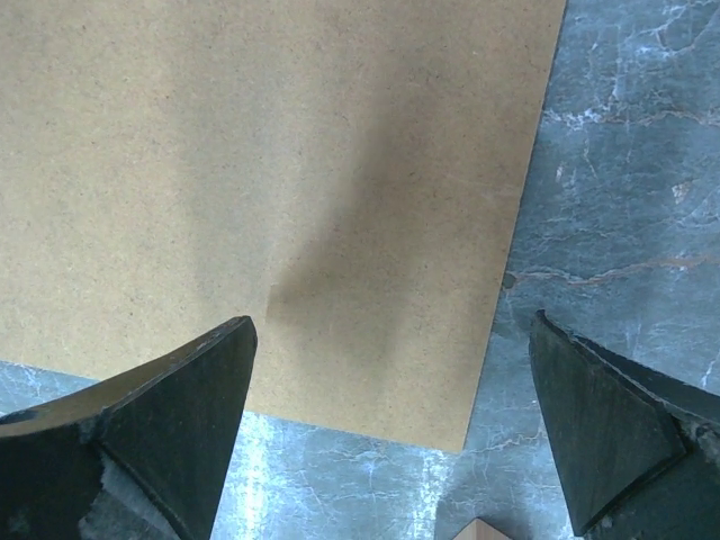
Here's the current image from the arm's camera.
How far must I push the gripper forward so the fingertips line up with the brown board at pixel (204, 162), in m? About 0.04 metres.
